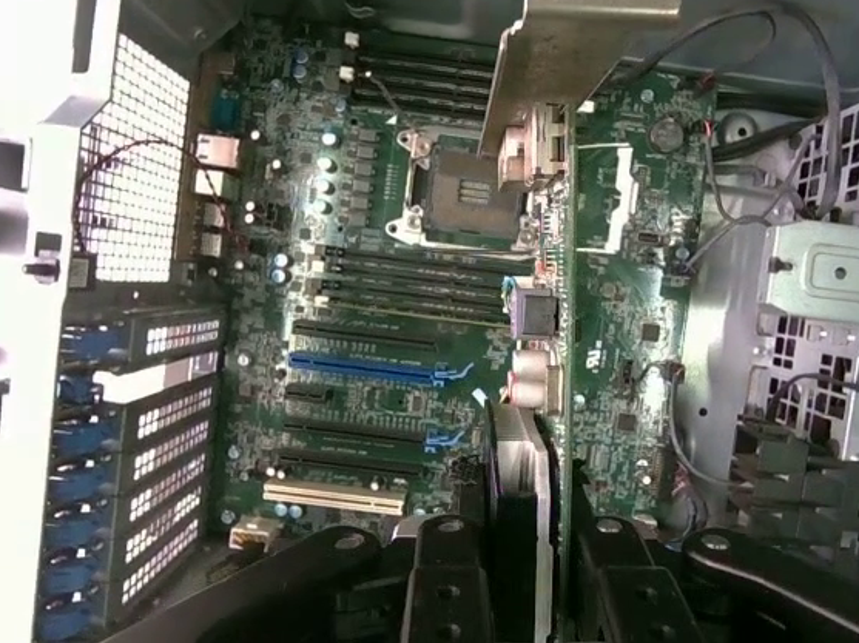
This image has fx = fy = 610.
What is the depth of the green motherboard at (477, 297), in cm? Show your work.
Physical size ≈ 28.7 cm
Opposite edges: (227, 271), (684, 319)
Size in pixels = sqrt((684 - 227)^2 + (319 - 271)^2) = 460 px
Depth = focal length * physical size / size in pixels = 610 * 28.7 / 460 = 38.1 cm
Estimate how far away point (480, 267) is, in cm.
37.8
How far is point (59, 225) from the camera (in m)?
0.23
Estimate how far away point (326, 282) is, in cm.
36.6
